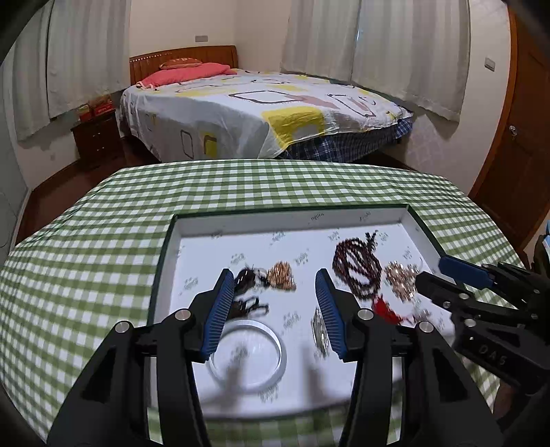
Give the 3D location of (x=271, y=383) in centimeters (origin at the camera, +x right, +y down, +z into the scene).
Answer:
(-0.3, 13.1, 13.5)

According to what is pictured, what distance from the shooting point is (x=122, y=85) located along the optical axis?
1322 millimetres

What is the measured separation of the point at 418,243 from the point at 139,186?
1.675 ft

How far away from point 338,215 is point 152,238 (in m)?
0.250

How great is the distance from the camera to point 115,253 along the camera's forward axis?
223 millimetres

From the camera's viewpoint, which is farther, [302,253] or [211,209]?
[211,209]

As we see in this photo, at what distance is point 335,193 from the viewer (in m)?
0.369

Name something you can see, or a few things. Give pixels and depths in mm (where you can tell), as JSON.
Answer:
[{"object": "red tassel", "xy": [386, 307], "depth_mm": 182}, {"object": "bed", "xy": [261, 113], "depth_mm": 451}, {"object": "silver chain", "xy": [319, 330]}, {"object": "green-checked tablecloth", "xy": [86, 275]}, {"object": "nightstand", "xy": [96, 137]}, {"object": "dark red bead string", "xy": [357, 268]}]

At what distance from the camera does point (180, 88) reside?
38.73 inches

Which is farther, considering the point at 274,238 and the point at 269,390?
the point at 274,238

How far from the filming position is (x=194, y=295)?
19.6 centimetres

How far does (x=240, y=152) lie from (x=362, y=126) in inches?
21.49

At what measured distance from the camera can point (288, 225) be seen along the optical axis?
0.267 m

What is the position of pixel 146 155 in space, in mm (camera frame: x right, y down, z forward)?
(-1112, -568, 1523)

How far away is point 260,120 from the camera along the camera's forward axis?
44.1 cm

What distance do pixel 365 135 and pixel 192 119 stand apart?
0.709 metres

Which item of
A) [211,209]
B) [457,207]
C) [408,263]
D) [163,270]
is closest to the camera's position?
[163,270]

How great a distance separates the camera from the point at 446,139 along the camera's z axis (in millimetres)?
1120
